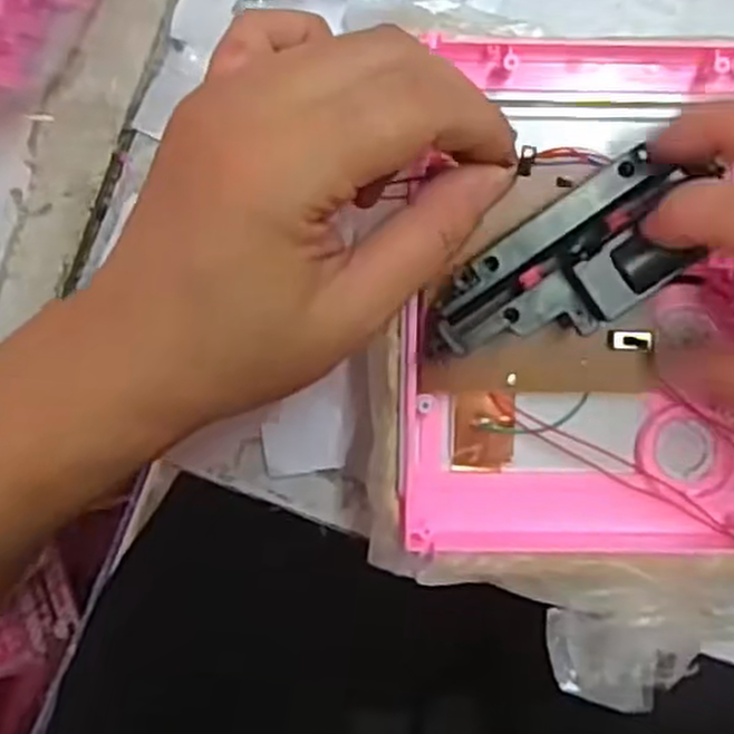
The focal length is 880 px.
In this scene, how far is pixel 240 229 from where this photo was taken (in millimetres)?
204

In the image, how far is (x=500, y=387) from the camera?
28.6cm

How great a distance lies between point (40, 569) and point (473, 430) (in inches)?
25.87

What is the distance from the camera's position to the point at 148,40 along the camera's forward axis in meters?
0.304

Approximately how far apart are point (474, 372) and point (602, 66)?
0.110m

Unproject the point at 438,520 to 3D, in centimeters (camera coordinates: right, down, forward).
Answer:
(2.5, 4.9, 30.2)

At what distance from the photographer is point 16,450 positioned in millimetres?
235

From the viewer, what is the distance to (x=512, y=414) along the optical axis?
0.951ft

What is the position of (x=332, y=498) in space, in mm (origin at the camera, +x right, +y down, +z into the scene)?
(-11, 45, 333)

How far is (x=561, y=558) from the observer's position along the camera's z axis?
0.293 m

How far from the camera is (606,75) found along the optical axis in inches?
10.94

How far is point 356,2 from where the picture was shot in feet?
0.976

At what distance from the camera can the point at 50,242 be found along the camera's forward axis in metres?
0.316

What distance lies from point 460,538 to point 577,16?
189 mm

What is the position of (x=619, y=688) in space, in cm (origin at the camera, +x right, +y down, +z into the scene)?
(8.3, 10.1, 30.0)

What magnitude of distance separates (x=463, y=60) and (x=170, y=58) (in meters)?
0.111

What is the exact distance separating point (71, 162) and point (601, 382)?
198 millimetres

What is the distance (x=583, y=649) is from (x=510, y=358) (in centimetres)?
10.2
